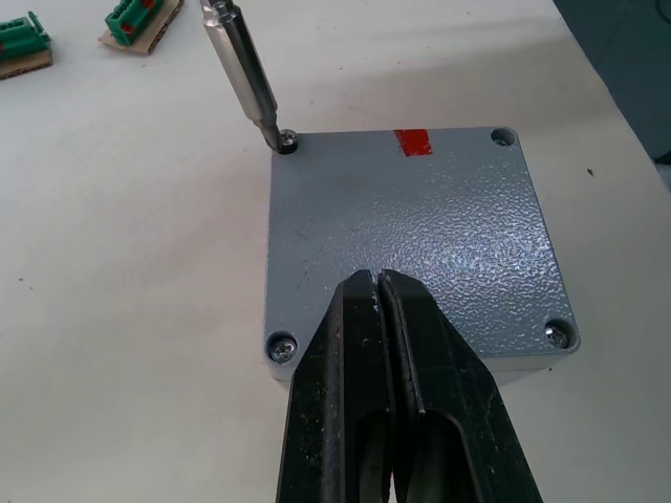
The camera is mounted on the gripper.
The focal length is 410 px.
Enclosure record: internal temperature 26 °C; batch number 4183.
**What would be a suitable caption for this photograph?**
Robot gripper above a screwed-down enclosure

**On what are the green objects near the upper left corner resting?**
Pieces of brown cardboard

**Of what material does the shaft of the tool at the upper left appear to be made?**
Shiny metal

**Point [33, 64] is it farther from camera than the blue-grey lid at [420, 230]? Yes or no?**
yes

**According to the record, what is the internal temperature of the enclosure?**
The internal temperature of the enclosure is recorded as 26 °C.

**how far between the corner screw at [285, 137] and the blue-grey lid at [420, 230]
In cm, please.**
4.8 cm

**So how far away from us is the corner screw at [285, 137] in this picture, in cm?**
12.1 cm

